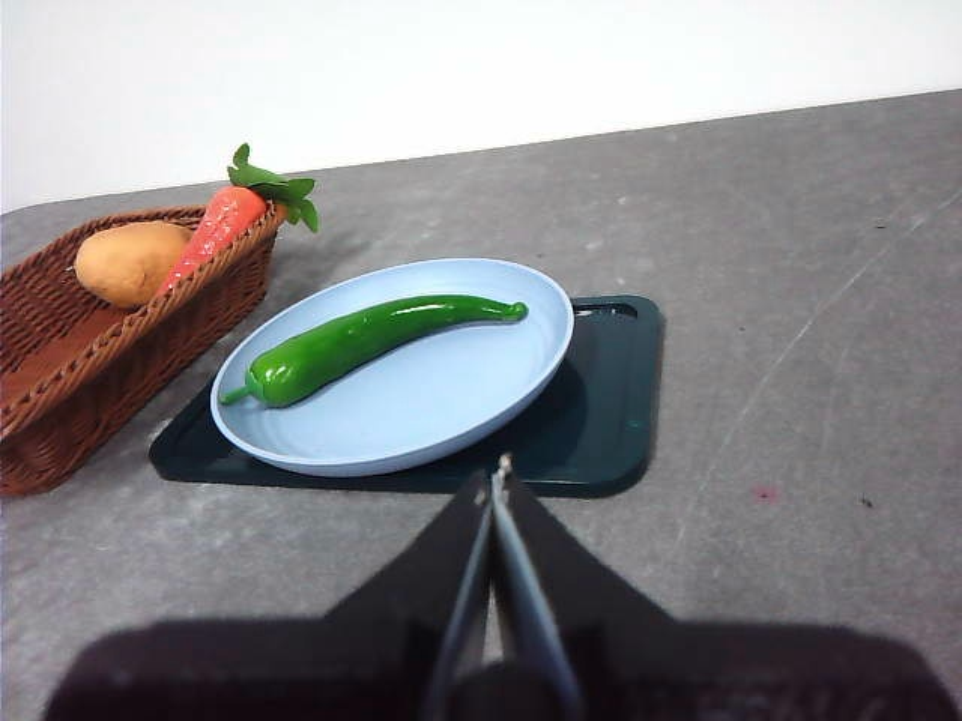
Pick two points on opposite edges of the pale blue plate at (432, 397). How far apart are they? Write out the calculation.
Actual span ≈ 18.8 cm
Opposite edges: (213, 418), (573, 320)
Span in the image = √((573 − 213)² + (418 − 320)²) = 373 px
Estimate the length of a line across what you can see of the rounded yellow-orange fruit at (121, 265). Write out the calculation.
Actual span ≈ 6.3 cm
Opposite edges: (104, 299), (145, 222)
Span in the image = √((145 − 104)² + (299 − 222)²) = 87 px
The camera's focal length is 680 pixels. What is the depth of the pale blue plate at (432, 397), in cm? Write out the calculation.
Depth = focal length × actual span / span in the image = 680 × 18.8 / 373 = 34.3 cm
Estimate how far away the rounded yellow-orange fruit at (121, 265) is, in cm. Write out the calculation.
Depth = focal length × actual span / span in the image = 680 × 6.3 / 87 = 49.2 cm
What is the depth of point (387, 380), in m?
0.384
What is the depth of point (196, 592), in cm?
28.7
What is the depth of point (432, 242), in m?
0.559
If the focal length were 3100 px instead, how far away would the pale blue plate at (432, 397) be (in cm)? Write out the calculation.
Depth = focal length × actual span / span in the image = 3100 × 18.8 / 373 = 156.2 cm
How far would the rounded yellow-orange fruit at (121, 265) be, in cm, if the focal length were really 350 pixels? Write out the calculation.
Depth = focal length × actual span / span in the image = 350 × 6.3 / 87 = 25.3 cm
